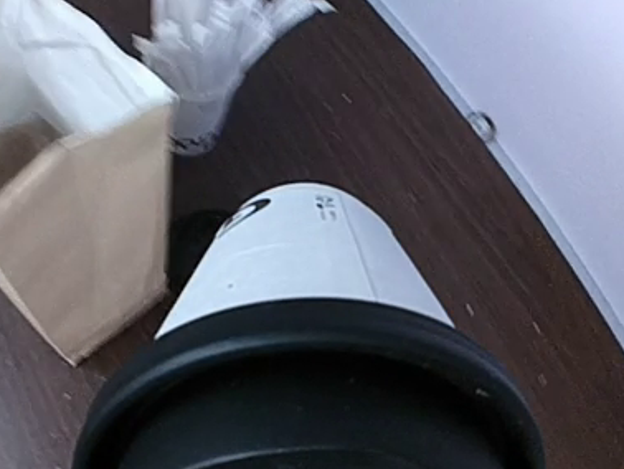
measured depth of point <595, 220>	61.0 centimetres
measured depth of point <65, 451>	41.1 centimetres
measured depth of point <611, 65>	51.4 centimetres
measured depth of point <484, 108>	69.2 centimetres
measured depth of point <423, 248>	58.1 centimetres
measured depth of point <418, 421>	7.5 centimetres
